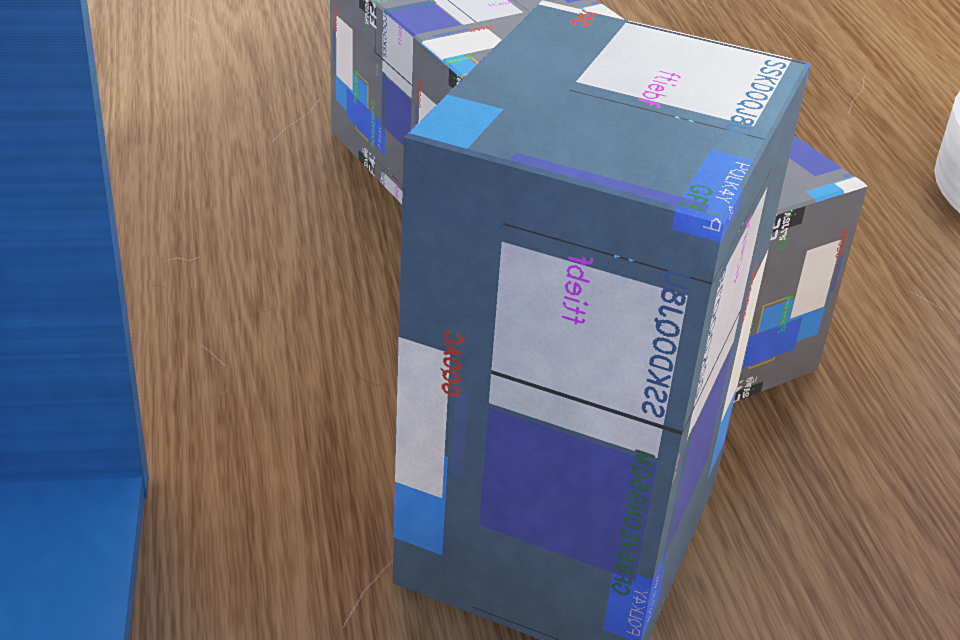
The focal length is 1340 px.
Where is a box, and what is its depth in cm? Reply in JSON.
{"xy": [579, 314], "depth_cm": 26.8}
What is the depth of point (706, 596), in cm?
34.3
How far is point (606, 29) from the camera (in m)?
0.303
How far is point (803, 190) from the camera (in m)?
0.372
